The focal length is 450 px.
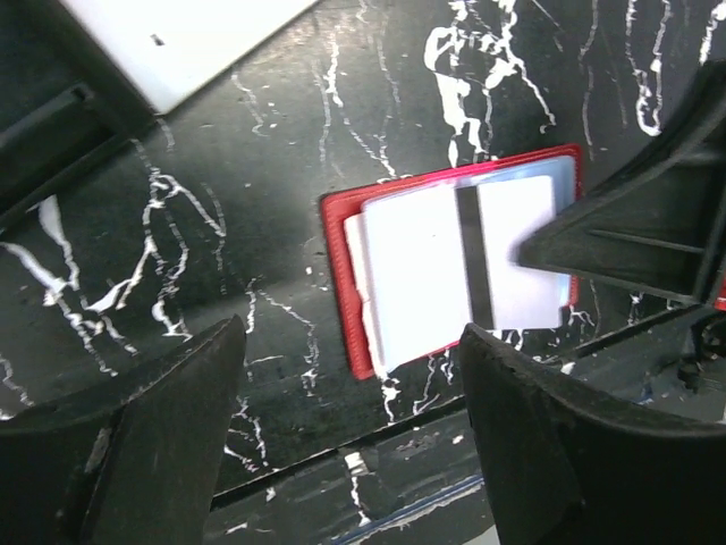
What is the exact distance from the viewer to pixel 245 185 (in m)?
0.208

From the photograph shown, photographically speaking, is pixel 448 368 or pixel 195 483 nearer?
pixel 195 483

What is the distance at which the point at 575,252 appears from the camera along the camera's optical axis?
0.219 m

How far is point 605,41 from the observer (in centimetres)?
24.9

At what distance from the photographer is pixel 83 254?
0.193 m

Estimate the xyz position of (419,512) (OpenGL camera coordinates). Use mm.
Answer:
(44, -164, -306)

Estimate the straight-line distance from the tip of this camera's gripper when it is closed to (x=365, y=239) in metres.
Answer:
0.087

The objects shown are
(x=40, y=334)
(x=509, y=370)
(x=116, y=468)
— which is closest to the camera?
(x=116, y=468)

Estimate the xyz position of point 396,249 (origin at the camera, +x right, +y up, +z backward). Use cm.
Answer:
(2.2, 1.4, -23.3)

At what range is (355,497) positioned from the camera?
0.289m

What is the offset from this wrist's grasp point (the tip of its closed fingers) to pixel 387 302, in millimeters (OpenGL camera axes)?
(19, 4, -91)

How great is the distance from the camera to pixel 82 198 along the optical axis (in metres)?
0.187

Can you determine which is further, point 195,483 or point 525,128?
point 525,128

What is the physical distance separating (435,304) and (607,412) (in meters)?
0.176

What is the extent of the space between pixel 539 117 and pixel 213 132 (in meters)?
0.177

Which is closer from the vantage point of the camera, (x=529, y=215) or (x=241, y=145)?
(x=241, y=145)

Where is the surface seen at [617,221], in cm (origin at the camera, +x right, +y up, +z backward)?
(12.3, 2.5, -20.7)

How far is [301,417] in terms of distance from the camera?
254 mm

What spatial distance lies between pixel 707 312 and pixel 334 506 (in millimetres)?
327

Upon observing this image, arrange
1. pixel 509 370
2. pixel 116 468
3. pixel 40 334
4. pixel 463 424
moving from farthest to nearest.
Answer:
pixel 463 424
pixel 40 334
pixel 509 370
pixel 116 468

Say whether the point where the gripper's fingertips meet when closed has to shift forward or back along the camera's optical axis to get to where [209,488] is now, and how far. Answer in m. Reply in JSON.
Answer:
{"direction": "back", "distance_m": 0.033}

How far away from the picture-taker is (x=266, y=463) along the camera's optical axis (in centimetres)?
25.5

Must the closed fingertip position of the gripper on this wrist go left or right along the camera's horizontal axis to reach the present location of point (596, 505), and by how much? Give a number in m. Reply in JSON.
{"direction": "right", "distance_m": 0.037}

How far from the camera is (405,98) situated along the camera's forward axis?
0.221 metres

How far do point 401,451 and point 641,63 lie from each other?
0.281 meters

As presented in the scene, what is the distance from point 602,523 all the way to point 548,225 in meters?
0.180

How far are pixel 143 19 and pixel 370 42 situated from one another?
4.26 inches
